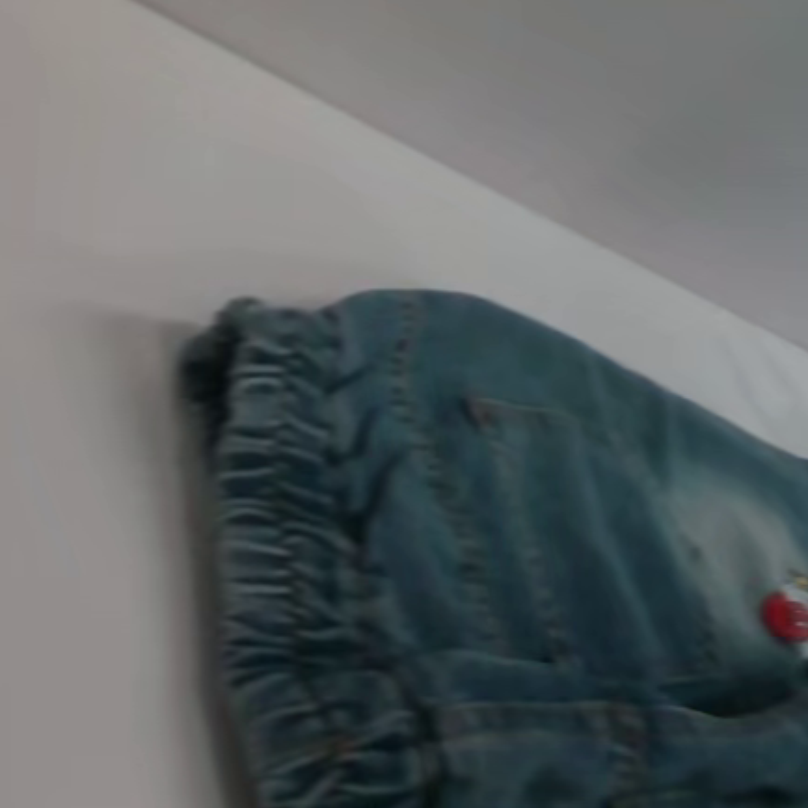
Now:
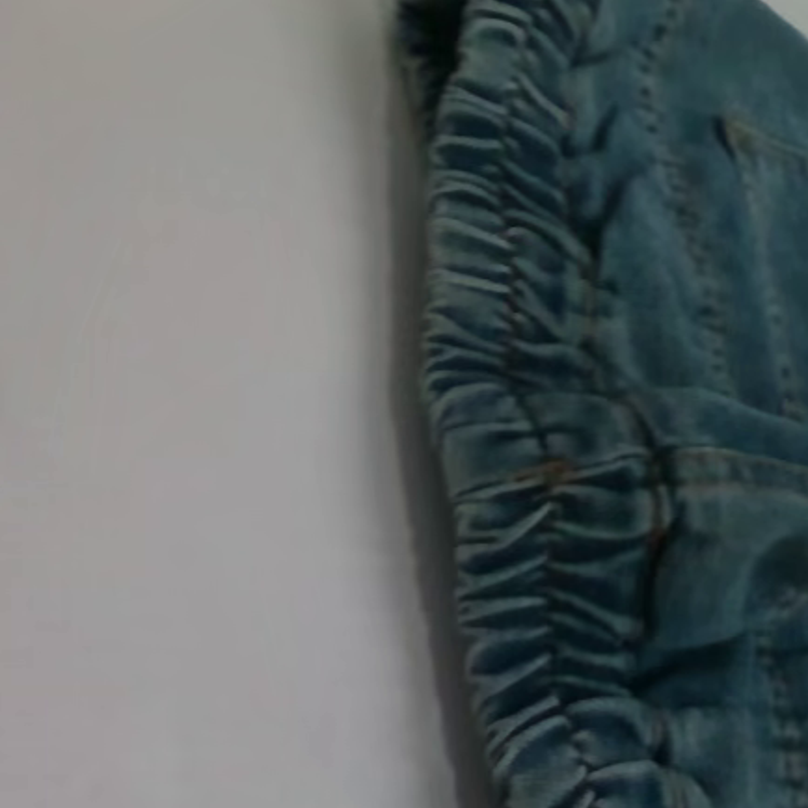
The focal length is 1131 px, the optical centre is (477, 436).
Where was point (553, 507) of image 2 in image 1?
[340, 772]
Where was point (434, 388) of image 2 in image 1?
[232, 683]
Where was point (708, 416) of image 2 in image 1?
[461, 674]
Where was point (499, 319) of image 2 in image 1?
[285, 615]
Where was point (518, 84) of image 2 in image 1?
[281, 420]
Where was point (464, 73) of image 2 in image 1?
[235, 422]
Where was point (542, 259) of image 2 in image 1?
[316, 559]
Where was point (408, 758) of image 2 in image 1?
out of view
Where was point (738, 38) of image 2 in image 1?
[473, 332]
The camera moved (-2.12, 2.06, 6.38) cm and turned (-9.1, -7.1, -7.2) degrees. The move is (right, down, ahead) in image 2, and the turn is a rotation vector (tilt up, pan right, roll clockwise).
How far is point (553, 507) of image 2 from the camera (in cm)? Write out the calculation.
Same point in image 1: (340, 772)
Lens distortion: small
Corrected for the turn = (340, 772) rotated by (9.1, 7.1, 7.2) degrees = (455, 572)
Parallax in x = 455 - 553 = -98 px
Pixels from centre = 455 - 477 = -22 px
Depth = (focal length * move right - pixels from centre * move ahead) / parallax = (1131 * (-2.12) - (-22) * 6.38) / (-98) = (-2397.72 - (-140.36)) / (-98) = -2257.36 / (-98) = 23.0 cm
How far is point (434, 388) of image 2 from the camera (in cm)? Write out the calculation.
Same point in image 1: (232, 683)
Lens distortion: small
Corrected for the turn = (232, 683) rotated by (9.1, 7.1, 7.2) degrees = (362, 474)
Parallax in y = 474 - 388 = 86 px
Pixels from centre = 474 - 436 = 38 px
Depth = (focal length * move down - pixels from centre * move ahead) / parallax = (1131 * 2.06 - 38 * 6.38) / 86 = (2329.86 - 242.44) / 86 = 2087.42 / 86 = 24.3 cm
